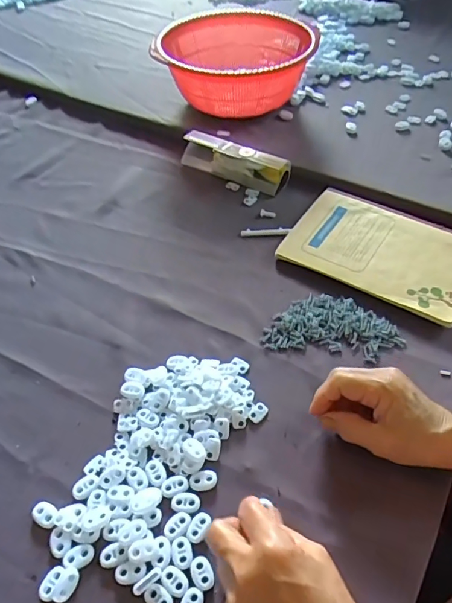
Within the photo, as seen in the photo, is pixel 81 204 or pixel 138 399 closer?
pixel 138 399

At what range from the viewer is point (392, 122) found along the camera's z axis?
71.5cm

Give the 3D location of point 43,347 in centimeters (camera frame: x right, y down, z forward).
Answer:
(-18.7, 4.9, 47.5)

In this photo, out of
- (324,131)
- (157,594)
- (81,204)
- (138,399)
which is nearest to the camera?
(157,594)

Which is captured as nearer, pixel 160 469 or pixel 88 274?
pixel 160 469

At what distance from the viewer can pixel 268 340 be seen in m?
0.463

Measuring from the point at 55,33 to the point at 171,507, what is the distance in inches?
41.18

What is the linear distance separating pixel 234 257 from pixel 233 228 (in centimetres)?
5.0

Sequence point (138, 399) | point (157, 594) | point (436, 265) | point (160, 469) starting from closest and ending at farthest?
point (157, 594)
point (160, 469)
point (138, 399)
point (436, 265)

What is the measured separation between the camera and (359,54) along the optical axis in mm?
876

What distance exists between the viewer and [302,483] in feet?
1.206

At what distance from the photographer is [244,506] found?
12.42 inches

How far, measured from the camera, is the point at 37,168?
0.701 meters

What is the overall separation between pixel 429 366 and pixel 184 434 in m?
0.245

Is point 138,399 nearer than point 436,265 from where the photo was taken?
Yes

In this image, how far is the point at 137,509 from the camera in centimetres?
35.3

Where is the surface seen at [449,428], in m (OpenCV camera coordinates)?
(0.171, 0.097, 0.334)

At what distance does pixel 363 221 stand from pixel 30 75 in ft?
2.199

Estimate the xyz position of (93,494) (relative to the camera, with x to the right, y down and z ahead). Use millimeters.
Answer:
(-107, 157, 366)

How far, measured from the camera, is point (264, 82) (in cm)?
64.4

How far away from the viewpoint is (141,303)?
501 mm

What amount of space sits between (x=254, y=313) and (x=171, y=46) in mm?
560

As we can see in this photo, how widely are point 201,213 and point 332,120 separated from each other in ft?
0.967
